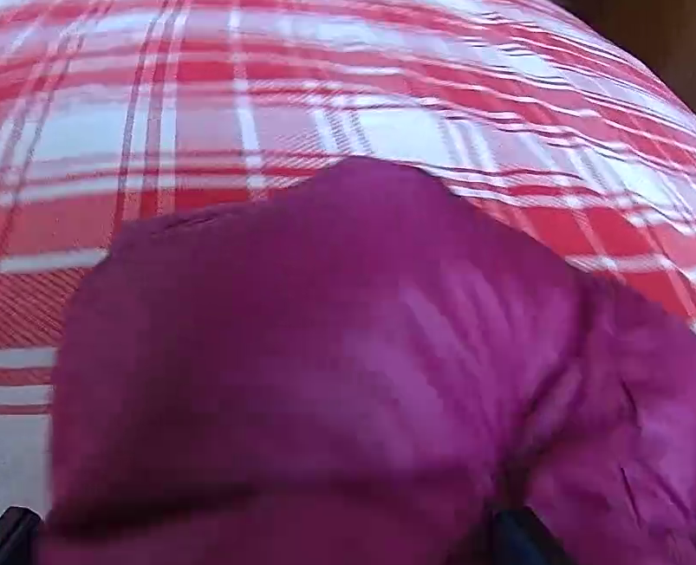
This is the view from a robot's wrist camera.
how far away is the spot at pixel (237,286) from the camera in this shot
0.111 m
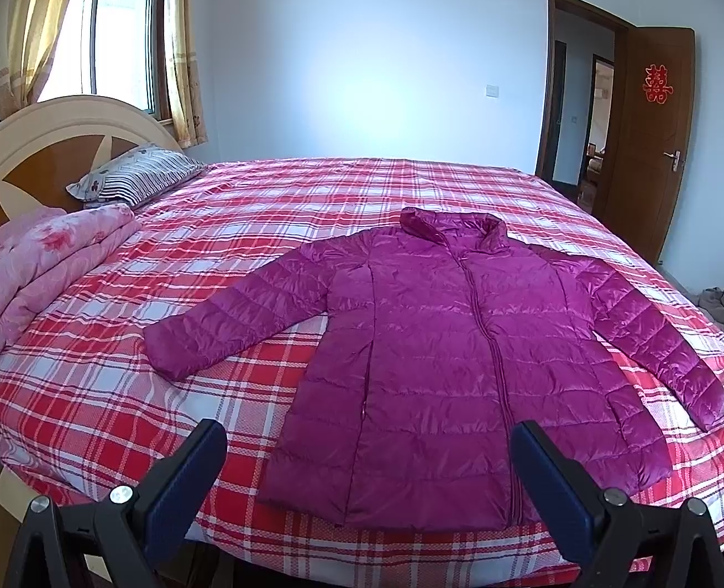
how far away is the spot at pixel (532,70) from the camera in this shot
1.939 m
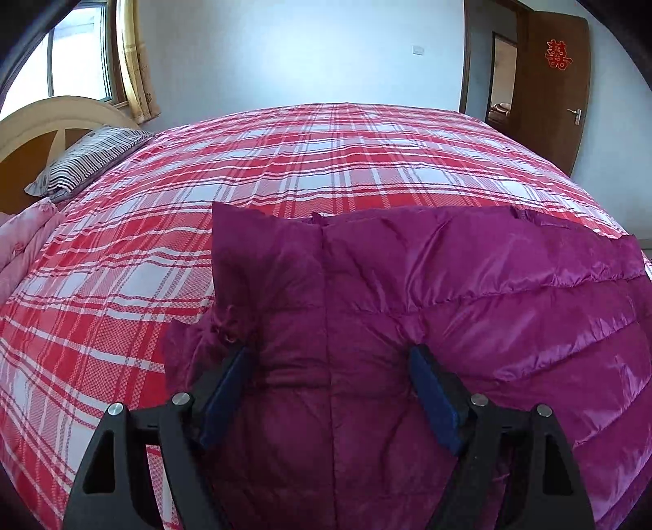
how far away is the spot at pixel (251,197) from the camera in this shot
0.296 m
